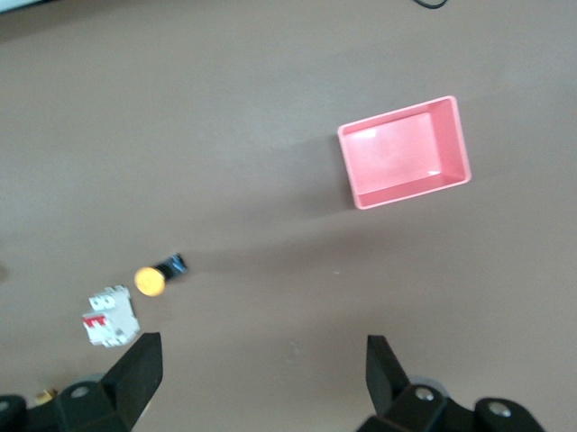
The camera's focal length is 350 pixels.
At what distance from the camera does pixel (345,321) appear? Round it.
55 centimetres
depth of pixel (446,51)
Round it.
47 centimetres
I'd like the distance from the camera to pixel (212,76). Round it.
50 centimetres
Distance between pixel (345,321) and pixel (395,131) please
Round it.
30 centimetres
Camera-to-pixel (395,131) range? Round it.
49 centimetres
